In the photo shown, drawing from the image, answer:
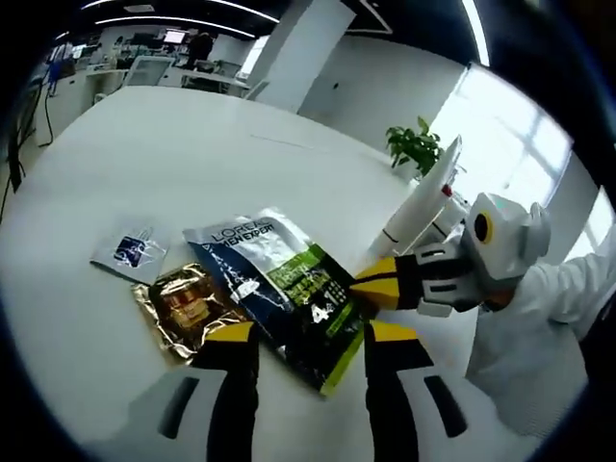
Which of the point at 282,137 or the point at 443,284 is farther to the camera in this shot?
the point at 282,137

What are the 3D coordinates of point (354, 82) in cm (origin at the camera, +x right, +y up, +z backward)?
(68.2, 240.7, -260.3)

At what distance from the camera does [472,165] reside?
1.78 m

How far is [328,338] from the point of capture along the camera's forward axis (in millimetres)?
140

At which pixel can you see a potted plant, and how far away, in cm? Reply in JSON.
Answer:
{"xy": [416, 144], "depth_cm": 86.2}

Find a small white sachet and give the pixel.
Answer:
(130, 252)

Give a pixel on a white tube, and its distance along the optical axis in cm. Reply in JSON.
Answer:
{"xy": [419, 207], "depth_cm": 21.7}

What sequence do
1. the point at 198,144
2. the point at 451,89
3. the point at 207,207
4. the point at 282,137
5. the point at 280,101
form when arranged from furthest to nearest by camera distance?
the point at 280,101 > the point at 451,89 > the point at 282,137 > the point at 198,144 > the point at 207,207

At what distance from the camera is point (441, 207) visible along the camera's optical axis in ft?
0.75

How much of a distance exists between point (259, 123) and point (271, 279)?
515 millimetres

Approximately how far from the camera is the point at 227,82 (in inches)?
66.77

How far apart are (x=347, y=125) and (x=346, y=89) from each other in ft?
2.31

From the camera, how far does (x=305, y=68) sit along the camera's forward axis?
220.9 centimetres

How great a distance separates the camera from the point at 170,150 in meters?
0.22

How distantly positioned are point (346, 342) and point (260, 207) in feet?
0.54

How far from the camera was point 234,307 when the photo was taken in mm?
126

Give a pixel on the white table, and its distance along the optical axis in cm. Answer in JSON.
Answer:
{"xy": [173, 154], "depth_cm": 21.9}

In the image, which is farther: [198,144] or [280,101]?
[280,101]

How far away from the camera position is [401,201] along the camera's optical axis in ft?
1.90

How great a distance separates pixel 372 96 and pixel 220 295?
325.9 centimetres

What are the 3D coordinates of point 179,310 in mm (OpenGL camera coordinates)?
(-84, -50, -102)

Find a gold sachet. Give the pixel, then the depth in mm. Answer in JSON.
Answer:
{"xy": [188, 303], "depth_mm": 109}
